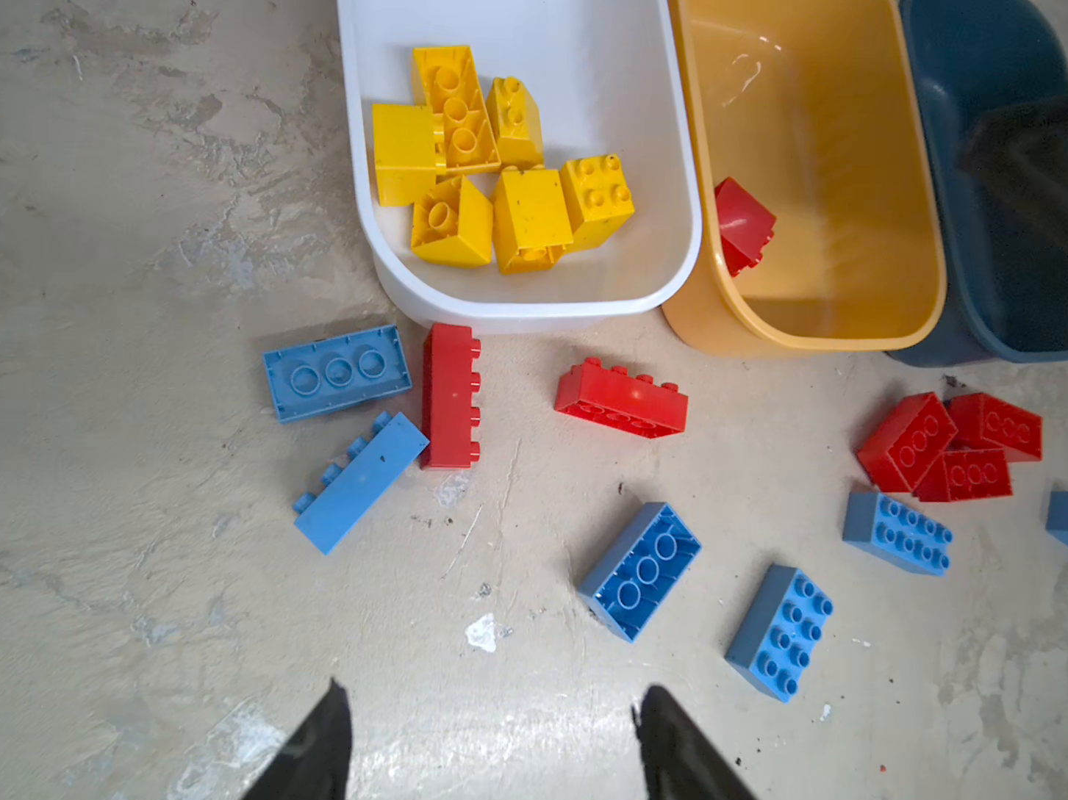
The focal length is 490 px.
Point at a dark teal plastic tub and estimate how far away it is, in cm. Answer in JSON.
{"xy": [1025, 307], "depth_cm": 37.8}
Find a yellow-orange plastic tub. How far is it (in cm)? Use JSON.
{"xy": [799, 89], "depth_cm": 34.9}
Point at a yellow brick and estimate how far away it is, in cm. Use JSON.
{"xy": [593, 178], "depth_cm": 25.5}
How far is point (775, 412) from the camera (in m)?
0.32
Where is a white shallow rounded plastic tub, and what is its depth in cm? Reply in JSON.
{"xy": [589, 53], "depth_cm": 30.3}
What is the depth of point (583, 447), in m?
0.28
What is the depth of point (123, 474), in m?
0.22
